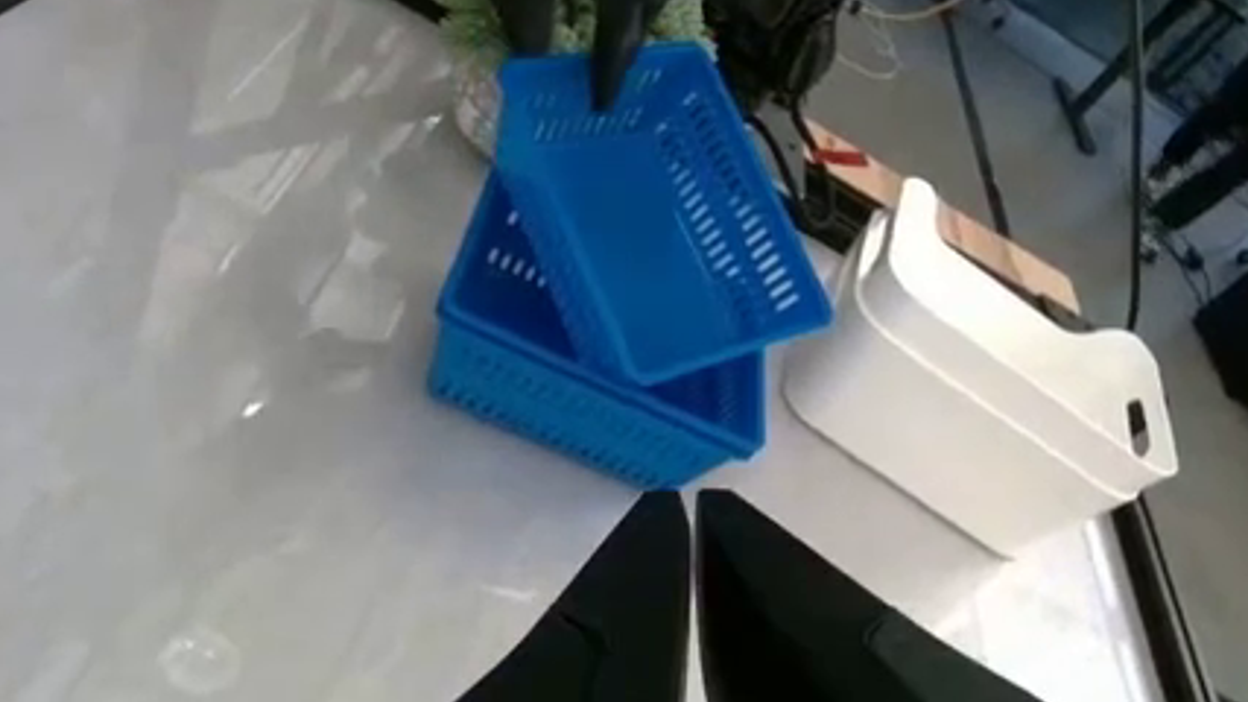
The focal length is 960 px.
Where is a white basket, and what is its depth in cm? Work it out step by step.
Position in the image: (998, 410)
Edge pixels: (838, 282), (1132, 498)
Size in pixels = √((1132 − 838)² + (498 − 282)²) = 365 px
Real size ≈ 19.1 cm
Distance from the camera = focal length × real size / size in pixels = 960 × 19.1 / 365 = 50.2 cm
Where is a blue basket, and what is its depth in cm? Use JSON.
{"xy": [667, 244], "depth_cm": 47.1}
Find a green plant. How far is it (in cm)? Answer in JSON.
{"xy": [472, 24], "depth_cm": 49.2}
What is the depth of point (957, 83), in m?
3.572
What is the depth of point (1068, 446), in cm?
48.8
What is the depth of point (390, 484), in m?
0.385
